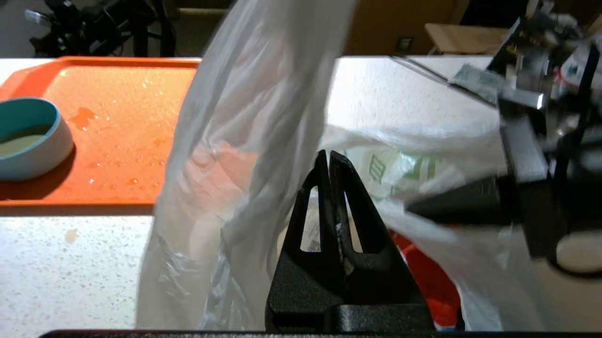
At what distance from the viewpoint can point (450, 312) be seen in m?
0.263

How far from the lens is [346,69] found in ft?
1.965

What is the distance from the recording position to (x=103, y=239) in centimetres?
34.6

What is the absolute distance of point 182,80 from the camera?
1.735 ft

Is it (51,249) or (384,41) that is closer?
(51,249)

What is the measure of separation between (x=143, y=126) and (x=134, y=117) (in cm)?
2.6

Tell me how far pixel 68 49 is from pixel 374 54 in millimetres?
1372

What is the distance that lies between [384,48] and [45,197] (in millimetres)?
1650

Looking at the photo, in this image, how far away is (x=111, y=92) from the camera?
49.5 cm

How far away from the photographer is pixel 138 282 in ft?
1.049

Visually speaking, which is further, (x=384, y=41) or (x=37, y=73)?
(x=384, y=41)

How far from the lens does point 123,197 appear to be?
0.379 meters

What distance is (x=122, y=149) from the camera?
1.397ft

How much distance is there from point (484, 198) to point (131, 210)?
1.221 feet

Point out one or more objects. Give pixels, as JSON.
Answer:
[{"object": "red pack", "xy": [423, 277]}, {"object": "green-printed pack", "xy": [400, 166]}]

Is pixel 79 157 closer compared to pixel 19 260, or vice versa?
pixel 19 260

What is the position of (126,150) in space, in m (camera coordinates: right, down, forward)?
(-0.247, -0.031, 0.425)

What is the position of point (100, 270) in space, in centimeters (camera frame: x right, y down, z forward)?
(-21.7, 10.6, 32.4)
